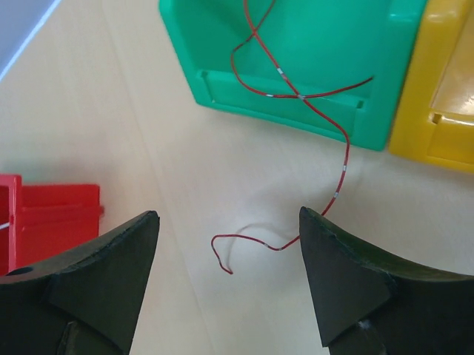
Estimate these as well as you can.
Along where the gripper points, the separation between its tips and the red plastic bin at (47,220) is 5.0 cm.
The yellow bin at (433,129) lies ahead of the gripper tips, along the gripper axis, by 1.1 cm.
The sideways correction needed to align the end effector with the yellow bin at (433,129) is 8.6 cm right.
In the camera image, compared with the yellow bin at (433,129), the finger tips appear lower.
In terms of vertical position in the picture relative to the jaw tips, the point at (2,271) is further down.
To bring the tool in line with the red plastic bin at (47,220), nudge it left.
